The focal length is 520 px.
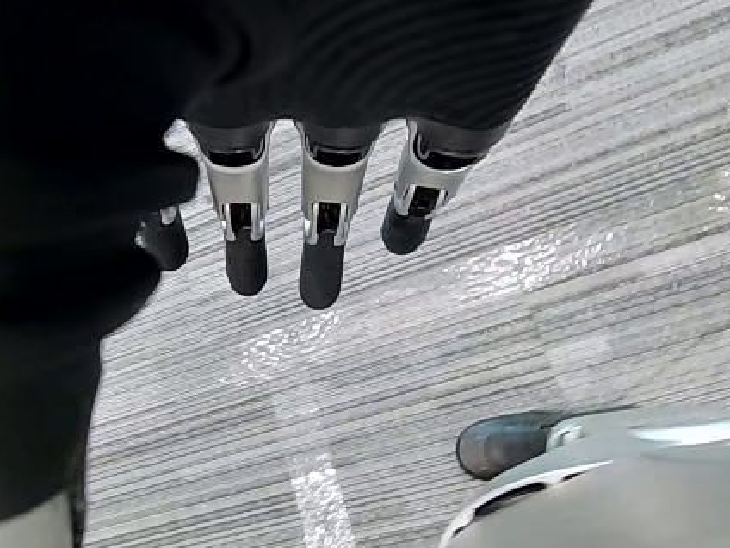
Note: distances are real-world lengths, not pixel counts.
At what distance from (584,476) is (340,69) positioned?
189 millimetres

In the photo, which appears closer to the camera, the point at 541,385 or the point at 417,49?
the point at 417,49

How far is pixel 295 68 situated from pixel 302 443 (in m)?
0.55

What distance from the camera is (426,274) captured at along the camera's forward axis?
1.904 feet

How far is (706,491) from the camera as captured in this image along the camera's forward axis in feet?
0.58

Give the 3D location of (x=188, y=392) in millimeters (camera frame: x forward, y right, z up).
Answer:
(605, -216, -146)

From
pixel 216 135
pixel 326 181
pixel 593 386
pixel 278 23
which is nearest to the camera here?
pixel 278 23

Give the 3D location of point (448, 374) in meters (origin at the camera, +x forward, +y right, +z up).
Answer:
(0.559, 0.086, -0.107)

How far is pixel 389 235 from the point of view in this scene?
0.17 metres

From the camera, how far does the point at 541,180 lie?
580 millimetres

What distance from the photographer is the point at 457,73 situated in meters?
0.08

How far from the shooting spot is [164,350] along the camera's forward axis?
0.62 meters

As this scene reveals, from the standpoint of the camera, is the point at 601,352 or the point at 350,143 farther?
the point at 601,352

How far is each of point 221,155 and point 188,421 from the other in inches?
21.92

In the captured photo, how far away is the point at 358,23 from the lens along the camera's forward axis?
6.3cm

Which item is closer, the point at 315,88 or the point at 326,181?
the point at 315,88

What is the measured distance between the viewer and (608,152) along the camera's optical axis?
1.893 ft

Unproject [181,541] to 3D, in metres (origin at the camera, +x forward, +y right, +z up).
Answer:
(0.577, -0.218, -0.322)

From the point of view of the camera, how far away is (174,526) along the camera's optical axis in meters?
0.58

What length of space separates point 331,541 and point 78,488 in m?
0.56

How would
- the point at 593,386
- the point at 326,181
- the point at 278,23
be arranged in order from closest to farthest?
the point at 278,23 → the point at 326,181 → the point at 593,386

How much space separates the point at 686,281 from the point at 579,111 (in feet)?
0.65

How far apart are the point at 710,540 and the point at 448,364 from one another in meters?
0.42
